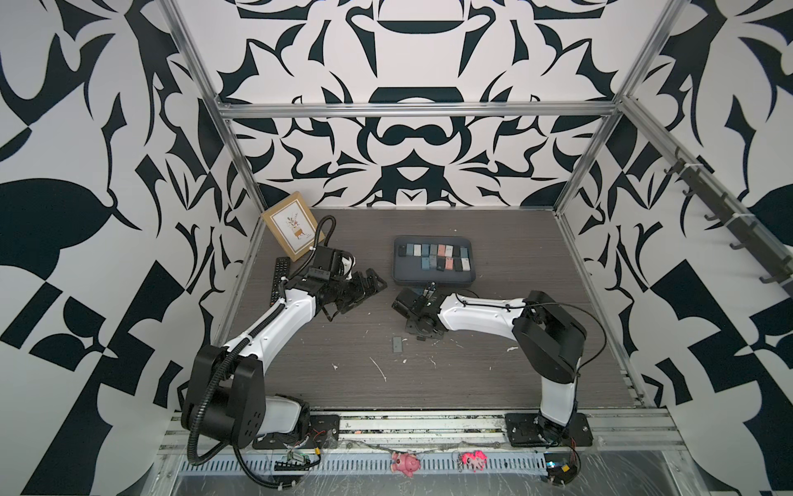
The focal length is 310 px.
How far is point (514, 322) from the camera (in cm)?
51.3
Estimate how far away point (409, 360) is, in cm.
86.5
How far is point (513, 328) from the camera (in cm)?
50.2
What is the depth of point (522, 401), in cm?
80.6
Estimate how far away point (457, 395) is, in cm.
81.2
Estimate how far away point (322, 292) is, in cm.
62.0
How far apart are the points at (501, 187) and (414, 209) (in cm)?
34.5
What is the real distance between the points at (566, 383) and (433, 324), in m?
0.260
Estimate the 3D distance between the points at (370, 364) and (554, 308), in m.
0.526
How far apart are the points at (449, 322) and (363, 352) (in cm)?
35.3
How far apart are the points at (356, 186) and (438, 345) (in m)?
0.644
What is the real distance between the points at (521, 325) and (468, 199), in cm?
81.8
